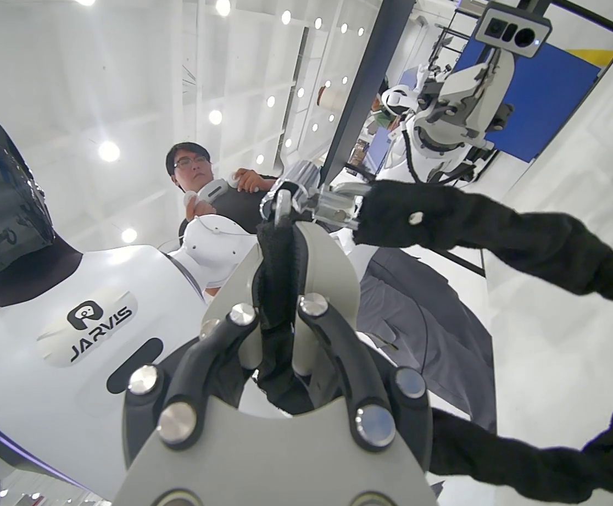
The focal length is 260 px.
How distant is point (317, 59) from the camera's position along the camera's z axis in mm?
5428

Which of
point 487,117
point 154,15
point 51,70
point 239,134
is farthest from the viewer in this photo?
point 239,134

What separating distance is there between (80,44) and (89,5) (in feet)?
1.249

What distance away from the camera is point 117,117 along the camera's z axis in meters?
3.010

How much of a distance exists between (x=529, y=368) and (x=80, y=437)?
516 millimetres

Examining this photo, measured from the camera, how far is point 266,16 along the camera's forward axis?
13.158 feet

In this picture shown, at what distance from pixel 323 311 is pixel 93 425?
0.314 meters

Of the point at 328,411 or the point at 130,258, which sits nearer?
the point at 328,411

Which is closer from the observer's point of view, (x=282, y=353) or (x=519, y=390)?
(x=282, y=353)

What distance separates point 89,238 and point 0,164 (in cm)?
412.1

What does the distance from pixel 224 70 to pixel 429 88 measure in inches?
189.99

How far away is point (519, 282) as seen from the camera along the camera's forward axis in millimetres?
438

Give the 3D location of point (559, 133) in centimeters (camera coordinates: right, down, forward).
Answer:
(48.7, -22.8, 49.0)

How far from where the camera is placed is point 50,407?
0.224m

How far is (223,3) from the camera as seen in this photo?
130.85 inches

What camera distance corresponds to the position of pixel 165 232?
4408 mm

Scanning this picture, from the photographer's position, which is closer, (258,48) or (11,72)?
(11,72)

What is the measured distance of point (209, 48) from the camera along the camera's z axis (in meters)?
3.558

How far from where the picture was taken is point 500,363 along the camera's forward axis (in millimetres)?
390

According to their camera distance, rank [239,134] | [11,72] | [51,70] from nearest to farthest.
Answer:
[11,72] → [51,70] → [239,134]

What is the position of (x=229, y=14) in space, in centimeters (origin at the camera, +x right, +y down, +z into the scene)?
(-111.6, -349.1, 350.5)

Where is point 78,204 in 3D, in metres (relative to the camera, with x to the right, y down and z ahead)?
(-2.944, -0.616, 3.098)

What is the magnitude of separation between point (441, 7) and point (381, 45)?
5.824 meters
